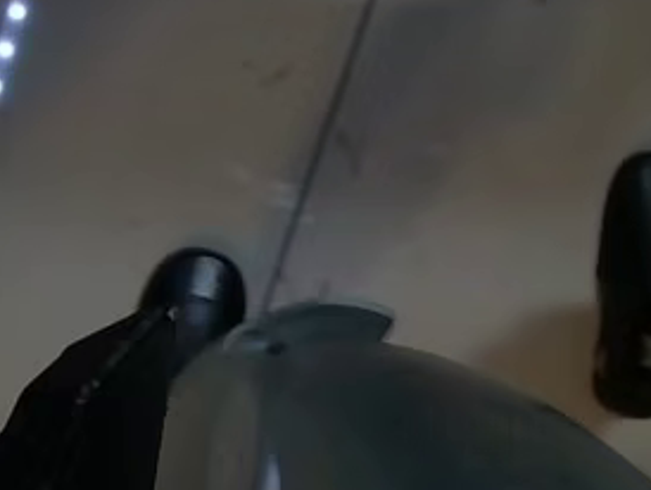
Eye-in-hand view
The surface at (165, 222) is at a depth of 62.2 cm.
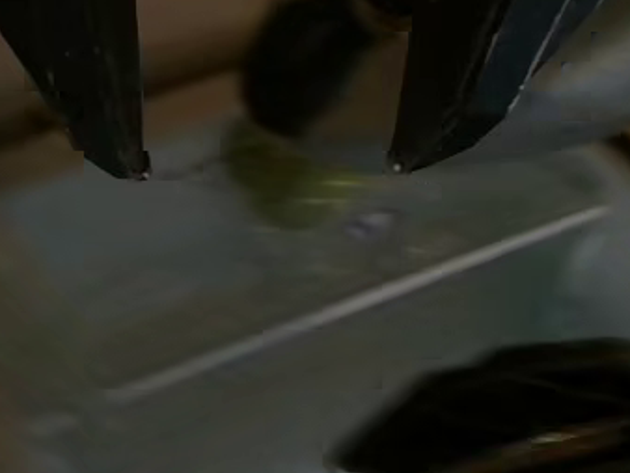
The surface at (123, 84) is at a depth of 8.8 cm.
